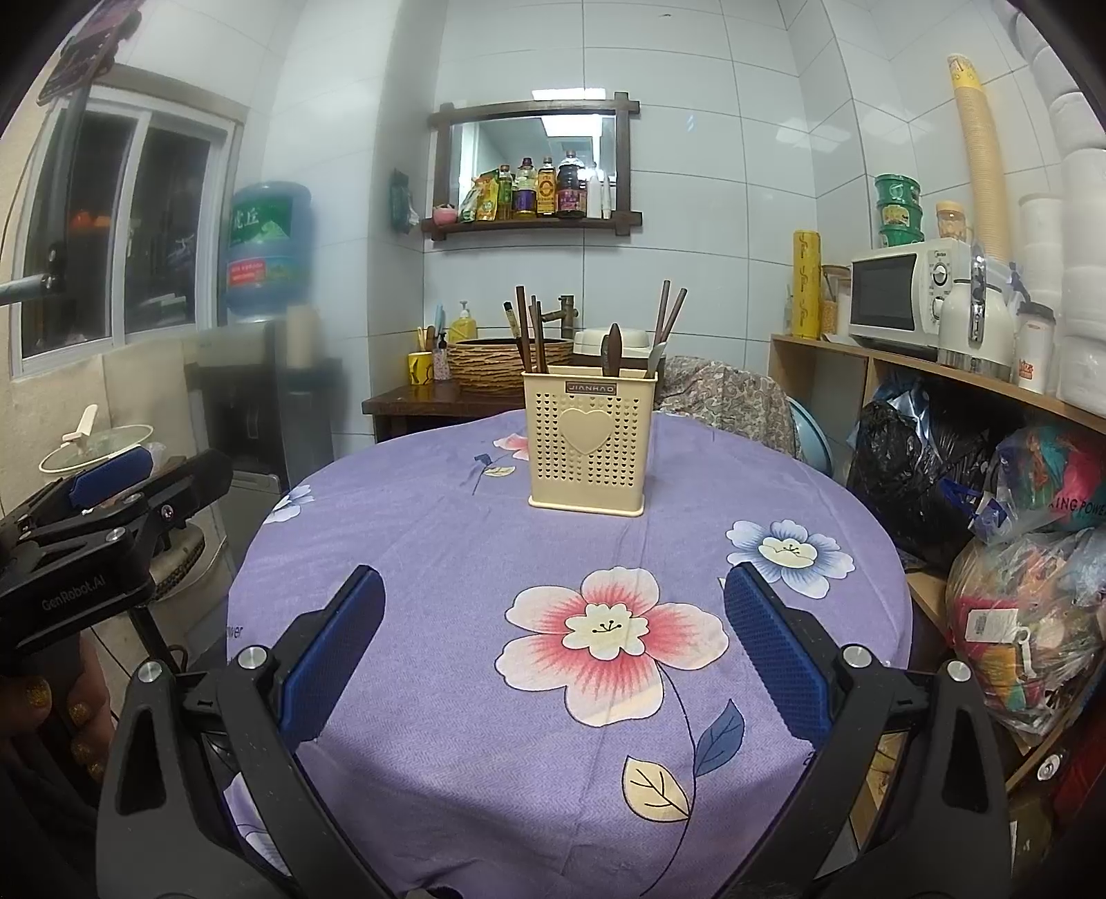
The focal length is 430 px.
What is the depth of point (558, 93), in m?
1.190
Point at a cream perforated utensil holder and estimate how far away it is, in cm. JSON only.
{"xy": [585, 420], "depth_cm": 44.4}
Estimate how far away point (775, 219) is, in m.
1.242
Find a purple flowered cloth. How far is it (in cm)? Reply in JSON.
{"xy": [554, 716], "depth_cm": 21.6}
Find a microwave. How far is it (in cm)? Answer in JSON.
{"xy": [900, 285], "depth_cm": 70.3}
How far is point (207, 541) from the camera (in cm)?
97.5
